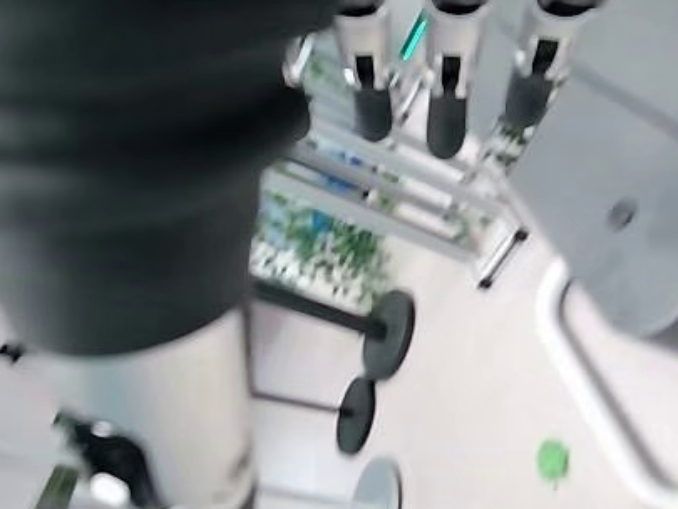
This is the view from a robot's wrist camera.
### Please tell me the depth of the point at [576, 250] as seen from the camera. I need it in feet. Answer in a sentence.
Along the camera's viewing axis, the point at [576, 250] is 1.5 feet out.

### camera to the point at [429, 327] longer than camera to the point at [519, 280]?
Yes.

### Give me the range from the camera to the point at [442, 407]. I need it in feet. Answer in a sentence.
Judging by eye, the point at [442, 407] is 5.2 feet from the camera.

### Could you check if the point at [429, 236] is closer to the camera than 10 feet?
Yes.

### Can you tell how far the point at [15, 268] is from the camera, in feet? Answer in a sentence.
Judging by eye, the point at [15, 268] is 0.3 feet from the camera.

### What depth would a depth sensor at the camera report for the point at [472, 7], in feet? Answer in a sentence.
Along the camera's viewing axis, the point at [472, 7] is 0.4 feet out.

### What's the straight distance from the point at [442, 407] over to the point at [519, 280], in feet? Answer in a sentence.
The 3D distance between the point at [442, 407] and the point at [519, 280] comes to 1.5 feet.

